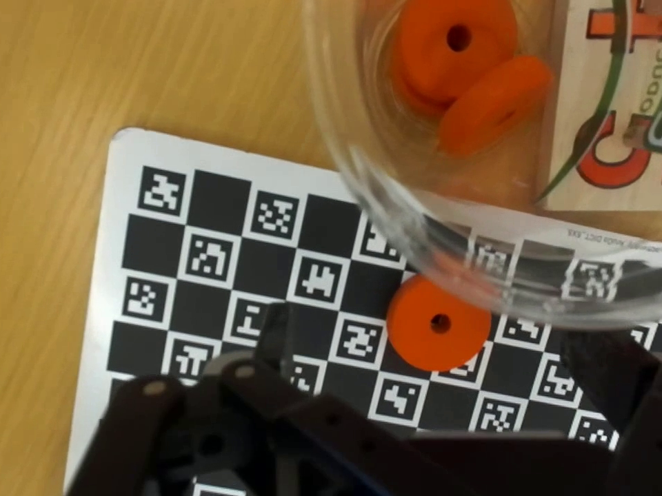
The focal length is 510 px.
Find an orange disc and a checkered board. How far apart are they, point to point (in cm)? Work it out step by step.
Orange disc: at (438, 326), depth ≈ 18.2 cm
Checkered board: at (238, 231), depth ≈ 17.9 cm
Offset across the image ≈ 7.9 cm
Depth offset = 18.2 - 17.9 = 0.3 cm
Distance = sqrt(offset across the image^2 + depth offset^2) = sqrt(7.9^2 + 0.3^2) = 7.9 cm
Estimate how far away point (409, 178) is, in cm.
18.1
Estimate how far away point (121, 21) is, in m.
0.169
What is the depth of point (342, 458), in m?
0.082
